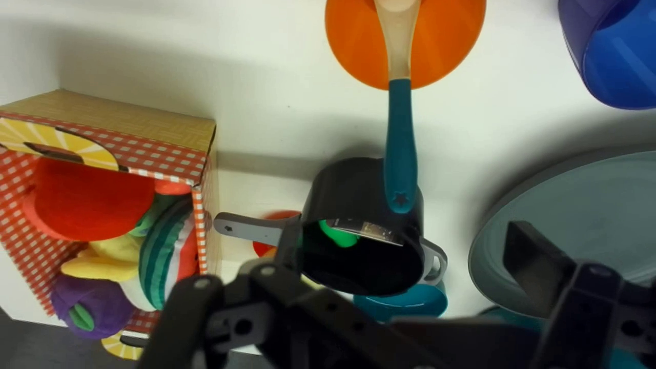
Which is farther out, pixel (208, 327) or the orange bowl at (354, 52)?

orange bowl at (354, 52)

Distance of the teal bowl at (410, 302) from the lens in centimeters? Digits only.

50.1

Along the viewing direction, how far away is the teal handle at (401, 143) in centimeters? Digits only.

20.1

If I'm looking through this camera, how far away is the black pot at (362, 187) in centimeters? Digits only.

30.9

